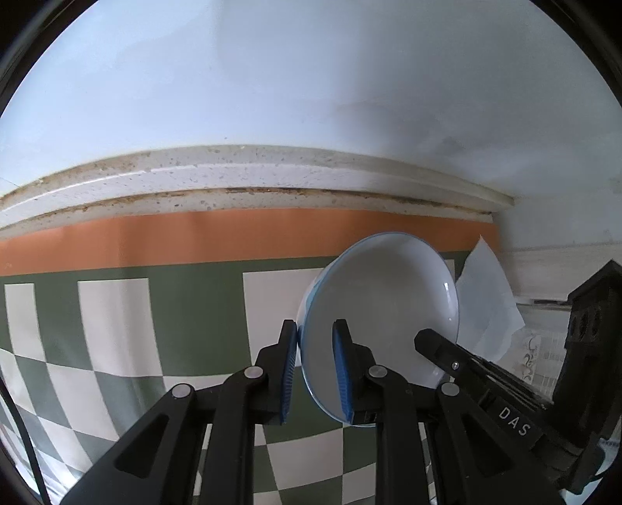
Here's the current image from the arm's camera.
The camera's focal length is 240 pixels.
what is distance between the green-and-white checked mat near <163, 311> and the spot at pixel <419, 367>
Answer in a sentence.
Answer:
That's roughly 19.2 centimetres.
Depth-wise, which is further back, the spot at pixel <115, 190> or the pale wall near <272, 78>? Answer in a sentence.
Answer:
I'd go with the spot at pixel <115, 190>.
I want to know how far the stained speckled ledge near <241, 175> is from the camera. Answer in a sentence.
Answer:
I'd say 15.2 centimetres.
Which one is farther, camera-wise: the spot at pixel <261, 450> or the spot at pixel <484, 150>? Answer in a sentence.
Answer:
The spot at pixel <261, 450> is the more distant one.
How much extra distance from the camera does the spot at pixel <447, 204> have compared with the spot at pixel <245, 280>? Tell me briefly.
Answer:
7.3 centimetres farther.
